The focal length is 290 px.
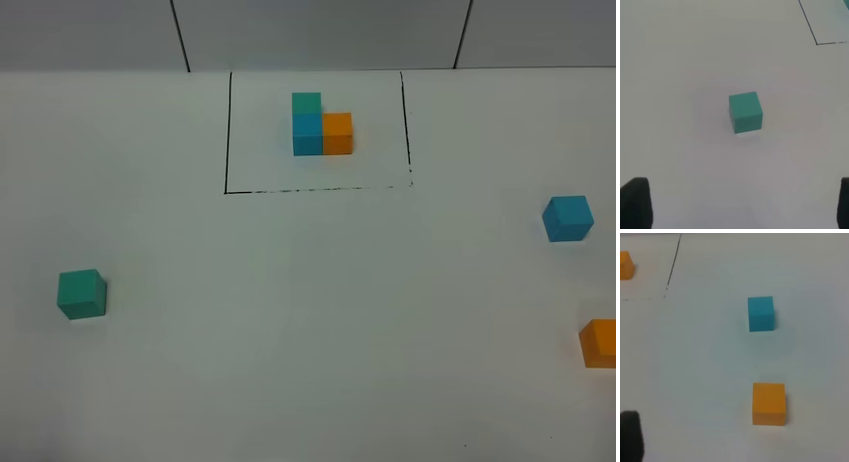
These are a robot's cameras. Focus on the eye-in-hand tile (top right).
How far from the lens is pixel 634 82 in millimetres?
460

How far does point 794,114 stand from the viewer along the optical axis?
0.43 metres

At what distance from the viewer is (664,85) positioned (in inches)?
18.01

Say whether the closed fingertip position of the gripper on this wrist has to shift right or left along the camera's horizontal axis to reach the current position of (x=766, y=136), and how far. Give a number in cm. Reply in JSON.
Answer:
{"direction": "right", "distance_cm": 4.0}

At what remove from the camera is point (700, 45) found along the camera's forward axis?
1.698ft

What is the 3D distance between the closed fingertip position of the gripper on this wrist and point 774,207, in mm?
239

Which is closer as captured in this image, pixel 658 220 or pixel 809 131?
pixel 658 220

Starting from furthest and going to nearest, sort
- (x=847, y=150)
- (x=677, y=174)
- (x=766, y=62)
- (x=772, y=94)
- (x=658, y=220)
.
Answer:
(x=766, y=62), (x=772, y=94), (x=847, y=150), (x=677, y=174), (x=658, y=220)

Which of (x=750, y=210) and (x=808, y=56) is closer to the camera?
(x=750, y=210)

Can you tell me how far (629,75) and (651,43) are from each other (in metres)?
0.08

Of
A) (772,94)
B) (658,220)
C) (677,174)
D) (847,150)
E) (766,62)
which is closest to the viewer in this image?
(658,220)

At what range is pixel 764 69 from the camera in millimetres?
486

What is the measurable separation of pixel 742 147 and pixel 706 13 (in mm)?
308

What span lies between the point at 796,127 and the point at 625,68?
0.29 metres

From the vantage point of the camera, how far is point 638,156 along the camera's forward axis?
0.38m

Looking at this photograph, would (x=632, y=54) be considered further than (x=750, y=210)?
Yes

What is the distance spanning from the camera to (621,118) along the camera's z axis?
0.42m

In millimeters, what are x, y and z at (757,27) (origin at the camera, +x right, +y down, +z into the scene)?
(44, -165, 552)

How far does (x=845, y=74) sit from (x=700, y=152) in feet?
0.90

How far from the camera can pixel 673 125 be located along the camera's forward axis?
0.41m

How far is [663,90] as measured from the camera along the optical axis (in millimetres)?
452

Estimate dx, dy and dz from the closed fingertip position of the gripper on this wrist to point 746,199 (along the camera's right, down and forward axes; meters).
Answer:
(0.009, 0.072, 0.227)

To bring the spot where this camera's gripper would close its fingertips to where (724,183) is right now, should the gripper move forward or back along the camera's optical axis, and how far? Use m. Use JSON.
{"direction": "forward", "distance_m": 0.238}

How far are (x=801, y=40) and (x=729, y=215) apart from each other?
0.34 m

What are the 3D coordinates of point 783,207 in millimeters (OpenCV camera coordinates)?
(58, 111, 345)

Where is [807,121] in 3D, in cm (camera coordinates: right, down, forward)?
(10.7, 1.0, 42.2)
